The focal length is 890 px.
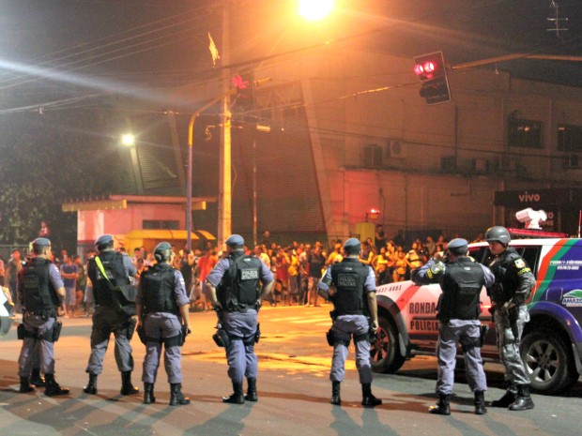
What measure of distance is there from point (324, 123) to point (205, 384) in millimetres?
24267

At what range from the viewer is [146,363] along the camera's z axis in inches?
363

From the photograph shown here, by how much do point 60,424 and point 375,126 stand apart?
28.8m

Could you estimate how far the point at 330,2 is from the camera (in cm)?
1970

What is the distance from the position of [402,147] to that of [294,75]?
5.84 metres

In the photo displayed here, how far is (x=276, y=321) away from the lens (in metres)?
21.3

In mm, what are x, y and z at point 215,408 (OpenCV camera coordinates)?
(-756, 1907, 8953)

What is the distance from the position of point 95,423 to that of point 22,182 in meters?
32.2

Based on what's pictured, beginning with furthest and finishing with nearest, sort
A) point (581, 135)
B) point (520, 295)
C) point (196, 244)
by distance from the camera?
1. point (581, 135)
2. point (196, 244)
3. point (520, 295)

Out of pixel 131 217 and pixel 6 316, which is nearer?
pixel 6 316

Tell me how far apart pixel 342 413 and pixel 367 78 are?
1083 inches

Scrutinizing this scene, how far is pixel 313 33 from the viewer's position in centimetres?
3441

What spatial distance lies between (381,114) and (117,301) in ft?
89.5

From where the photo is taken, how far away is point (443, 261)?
30.8 feet

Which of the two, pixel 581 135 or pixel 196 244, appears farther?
pixel 581 135

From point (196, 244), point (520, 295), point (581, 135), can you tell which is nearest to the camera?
point (520, 295)

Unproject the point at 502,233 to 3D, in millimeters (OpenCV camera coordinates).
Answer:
(2198, 156, 9289)

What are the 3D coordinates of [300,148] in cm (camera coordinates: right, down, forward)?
(39, -272, 3500)

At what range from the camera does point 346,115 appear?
3494cm

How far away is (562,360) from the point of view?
9859mm

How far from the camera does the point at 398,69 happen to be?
3634cm

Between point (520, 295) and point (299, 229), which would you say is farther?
point (299, 229)

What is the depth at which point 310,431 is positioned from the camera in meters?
7.86
